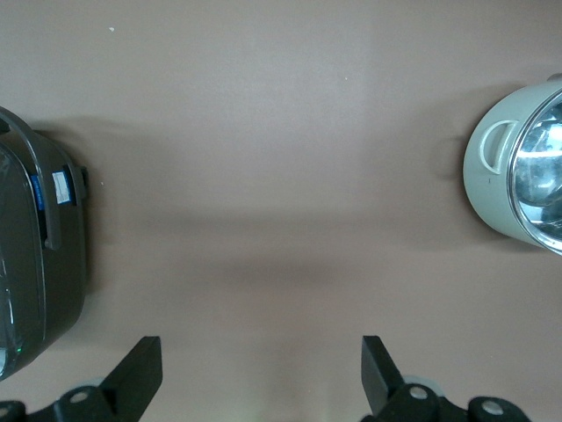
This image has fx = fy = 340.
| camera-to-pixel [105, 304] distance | 62 centimeters |
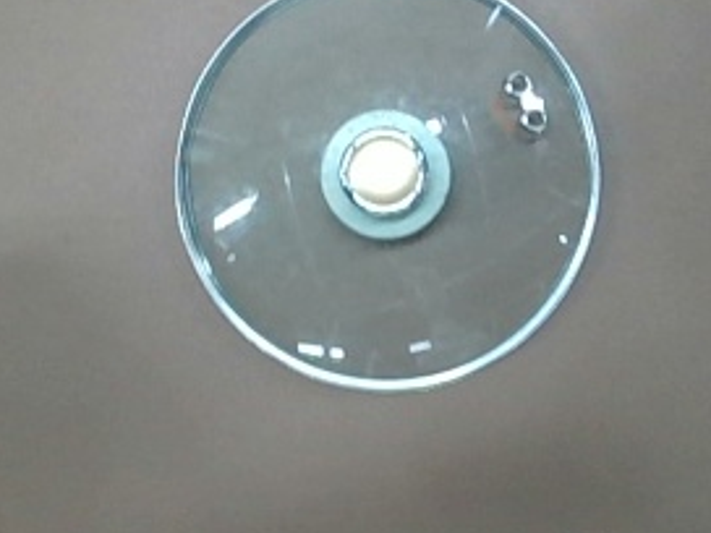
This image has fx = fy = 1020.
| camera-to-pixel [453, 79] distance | 57 centimeters |
